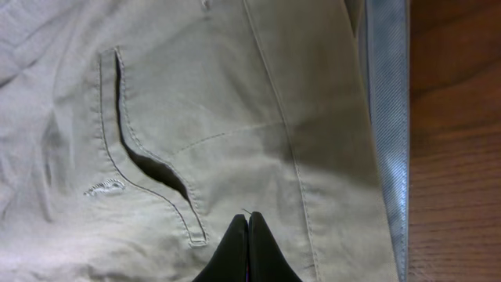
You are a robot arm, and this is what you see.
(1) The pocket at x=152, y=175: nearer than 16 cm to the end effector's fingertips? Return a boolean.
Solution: true
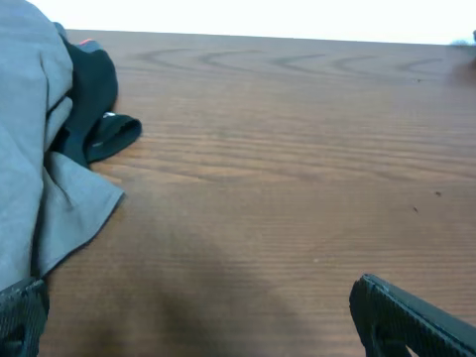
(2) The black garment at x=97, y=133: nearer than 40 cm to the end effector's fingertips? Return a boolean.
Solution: true
